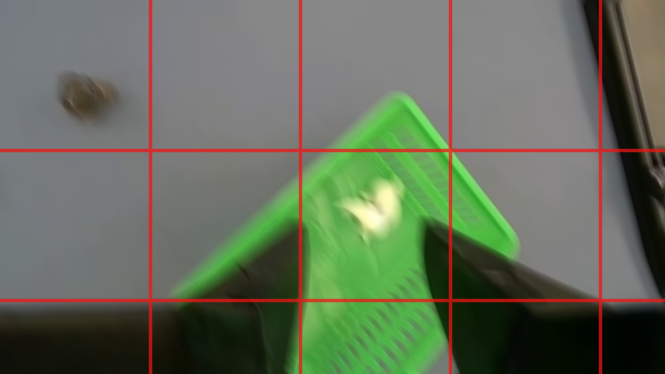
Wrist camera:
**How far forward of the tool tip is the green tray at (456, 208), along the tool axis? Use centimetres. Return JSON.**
{"value_cm": 9.1}

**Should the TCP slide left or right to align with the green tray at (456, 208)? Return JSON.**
{"value": "right"}

